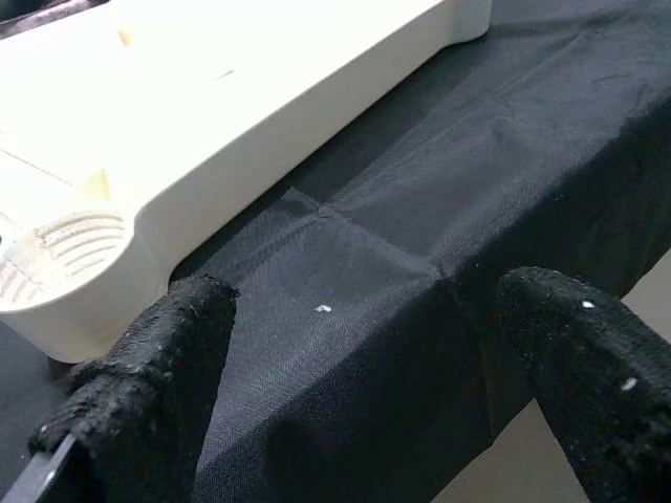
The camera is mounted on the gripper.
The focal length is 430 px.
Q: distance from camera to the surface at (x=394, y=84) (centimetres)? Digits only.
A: 26
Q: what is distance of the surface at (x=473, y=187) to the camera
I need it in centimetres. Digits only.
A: 19
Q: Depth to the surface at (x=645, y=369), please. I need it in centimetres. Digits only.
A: 6
